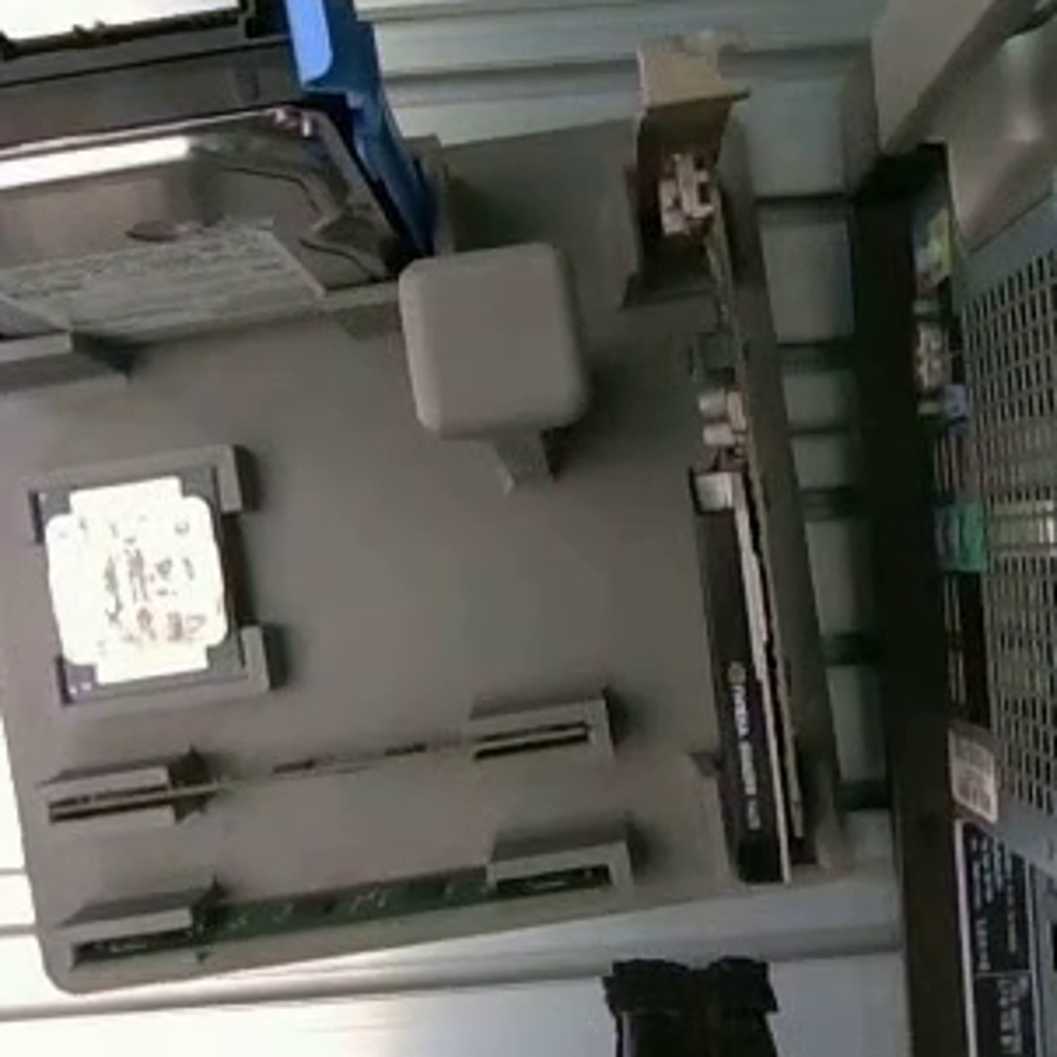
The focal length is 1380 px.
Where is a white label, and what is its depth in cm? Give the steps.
Pixel: (138, 593)
Opposite edges: (122, 483), (150, 677)
Span in pixels = √((150 − 122)² + (677 − 483)²) = 196 px
True span ≈ 5.0 cm
Distance from the camera = focal length × true span ÷ span in pixels = 1380 × 5.0 ÷ 196 = 35.2 cm
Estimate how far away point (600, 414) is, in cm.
36.1
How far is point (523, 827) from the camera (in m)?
0.360
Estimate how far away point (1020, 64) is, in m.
0.278
